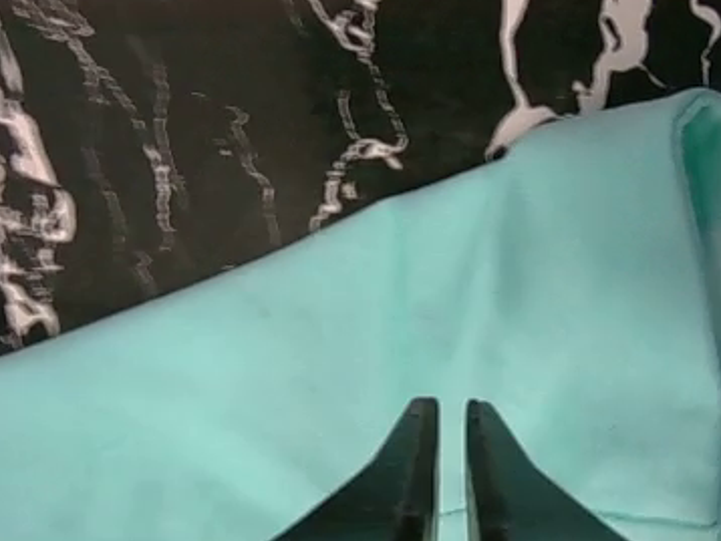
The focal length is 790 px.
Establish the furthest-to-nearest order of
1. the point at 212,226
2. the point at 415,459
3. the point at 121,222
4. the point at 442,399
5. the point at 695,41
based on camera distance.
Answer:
the point at 121,222 > the point at 212,226 > the point at 442,399 > the point at 695,41 > the point at 415,459

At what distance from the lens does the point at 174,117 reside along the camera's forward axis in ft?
0.849

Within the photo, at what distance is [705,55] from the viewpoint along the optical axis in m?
0.166

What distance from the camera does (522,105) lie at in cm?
19.3

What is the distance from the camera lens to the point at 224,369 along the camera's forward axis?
0.265 meters

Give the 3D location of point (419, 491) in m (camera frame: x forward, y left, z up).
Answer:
(0.100, -0.008, -0.029)

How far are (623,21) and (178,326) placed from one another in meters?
0.173

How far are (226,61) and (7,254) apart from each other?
0.469 feet

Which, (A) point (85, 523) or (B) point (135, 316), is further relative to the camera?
(A) point (85, 523)

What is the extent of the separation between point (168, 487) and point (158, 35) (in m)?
0.165

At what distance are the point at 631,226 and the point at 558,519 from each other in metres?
0.095

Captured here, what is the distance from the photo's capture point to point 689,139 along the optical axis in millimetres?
157

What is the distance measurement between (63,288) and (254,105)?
12.4 centimetres

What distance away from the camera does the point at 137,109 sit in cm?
26.7

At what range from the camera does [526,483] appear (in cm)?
9.9

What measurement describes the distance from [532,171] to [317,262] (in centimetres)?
7.8

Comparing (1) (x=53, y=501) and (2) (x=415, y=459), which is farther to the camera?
(1) (x=53, y=501)

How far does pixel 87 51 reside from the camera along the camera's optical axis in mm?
272

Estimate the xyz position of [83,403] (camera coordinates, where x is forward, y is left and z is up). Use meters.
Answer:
(0.324, 0.109, -0.053)

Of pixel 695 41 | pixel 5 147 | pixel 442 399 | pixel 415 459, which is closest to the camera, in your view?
pixel 415 459

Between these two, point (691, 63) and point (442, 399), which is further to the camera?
point (442, 399)

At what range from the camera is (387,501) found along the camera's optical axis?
0.094 metres

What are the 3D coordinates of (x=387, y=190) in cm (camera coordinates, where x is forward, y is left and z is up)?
(22.1, -0.8, 2.2)
